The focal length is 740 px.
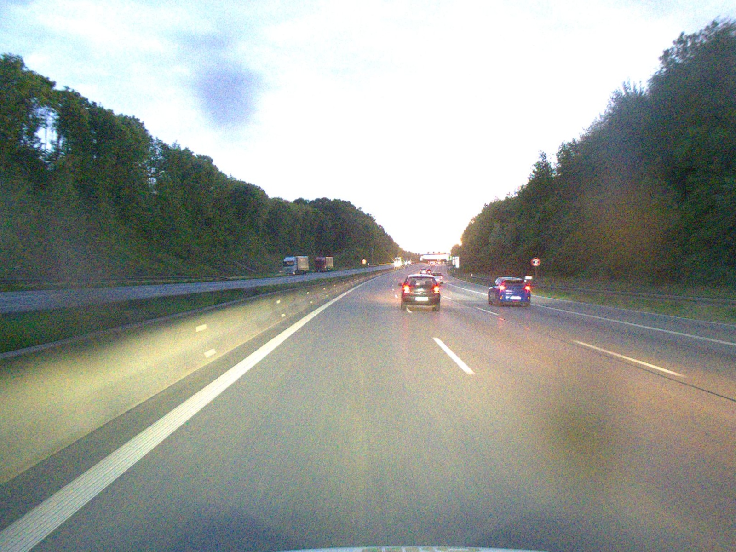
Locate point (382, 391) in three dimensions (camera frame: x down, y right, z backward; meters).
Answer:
(1.46, 0.20, -9.80)

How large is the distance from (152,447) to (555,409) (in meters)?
4.55

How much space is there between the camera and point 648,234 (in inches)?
2327

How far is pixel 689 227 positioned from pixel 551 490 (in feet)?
163

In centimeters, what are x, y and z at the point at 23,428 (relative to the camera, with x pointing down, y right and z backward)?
(113, -267, -581)

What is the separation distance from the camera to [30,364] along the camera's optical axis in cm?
616

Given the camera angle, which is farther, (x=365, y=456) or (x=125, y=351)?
(x=125, y=351)

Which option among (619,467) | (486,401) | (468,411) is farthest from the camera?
(486,401)

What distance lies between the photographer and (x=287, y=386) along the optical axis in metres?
10.1

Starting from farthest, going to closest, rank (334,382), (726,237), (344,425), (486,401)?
(726,237)
(334,382)
(486,401)
(344,425)

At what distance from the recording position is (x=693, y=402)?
364 inches

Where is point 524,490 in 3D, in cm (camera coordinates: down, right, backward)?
(147, 113, -533)

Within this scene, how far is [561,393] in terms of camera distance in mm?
9920

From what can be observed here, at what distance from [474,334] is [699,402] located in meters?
10.0

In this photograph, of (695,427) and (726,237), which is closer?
(695,427)

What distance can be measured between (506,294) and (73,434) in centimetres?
3080

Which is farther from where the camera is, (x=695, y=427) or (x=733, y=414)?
(x=733, y=414)

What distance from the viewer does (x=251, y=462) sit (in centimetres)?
606

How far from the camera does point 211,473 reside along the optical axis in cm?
572

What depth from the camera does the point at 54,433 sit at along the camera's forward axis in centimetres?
625

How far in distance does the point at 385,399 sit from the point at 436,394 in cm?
81

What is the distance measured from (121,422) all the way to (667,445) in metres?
5.26

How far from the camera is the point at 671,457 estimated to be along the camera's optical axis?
6.34 m
